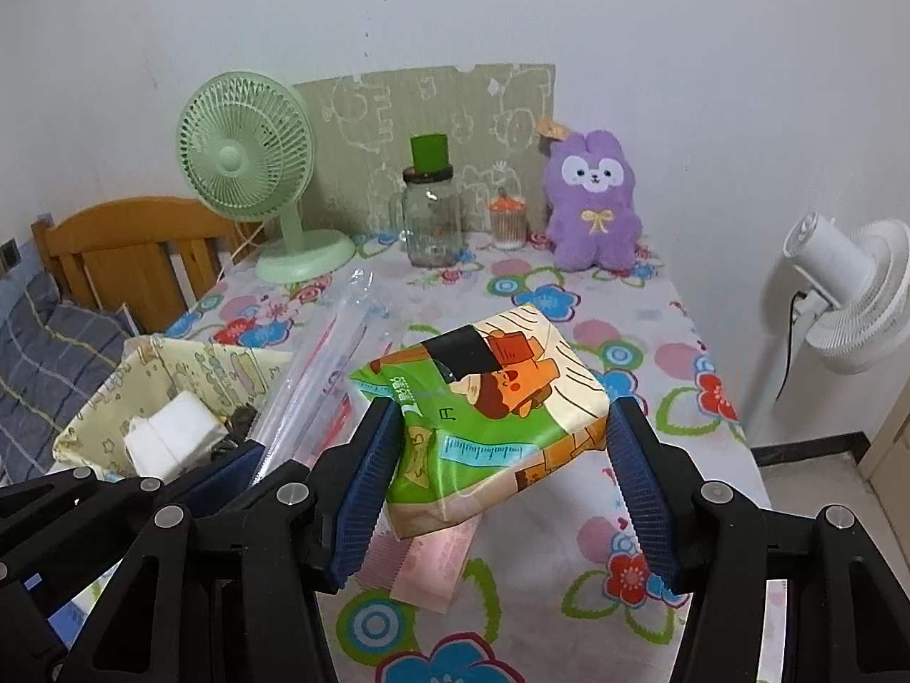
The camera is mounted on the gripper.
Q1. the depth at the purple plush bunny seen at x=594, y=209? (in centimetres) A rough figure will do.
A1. The purple plush bunny seen at x=594, y=209 sits about 59 cm away.

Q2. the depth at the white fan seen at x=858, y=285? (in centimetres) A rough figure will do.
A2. The white fan seen at x=858, y=285 sits about 54 cm away.

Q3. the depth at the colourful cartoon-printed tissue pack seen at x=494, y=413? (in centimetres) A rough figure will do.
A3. The colourful cartoon-printed tissue pack seen at x=494, y=413 sits about 12 cm away.

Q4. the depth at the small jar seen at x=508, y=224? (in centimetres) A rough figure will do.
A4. The small jar seen at x=508, y=224 sits about 66 cm away.

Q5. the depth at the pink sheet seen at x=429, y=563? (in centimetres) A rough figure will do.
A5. The pink sheet seen at x=429, y=563 sits about 25 cm away.

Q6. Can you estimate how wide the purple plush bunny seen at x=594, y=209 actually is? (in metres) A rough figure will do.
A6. It measures about 0.13 m.

